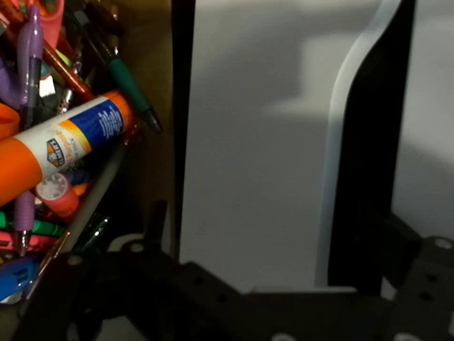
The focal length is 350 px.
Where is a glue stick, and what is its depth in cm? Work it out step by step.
Location: (4, 169)
Endpoints: (37, 125), (60, 171)
Size in pixels = √((60 - 37)² + (171 - 125)²) = 51 px
Physical size ≈ 2.6 cm
Distance from the camera = focal length · physical size / size in pixels = 350 · 2.6 / 51 = 17.8 cm
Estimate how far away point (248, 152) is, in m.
0.173
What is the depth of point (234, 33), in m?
0.177
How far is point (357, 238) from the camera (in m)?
0.158
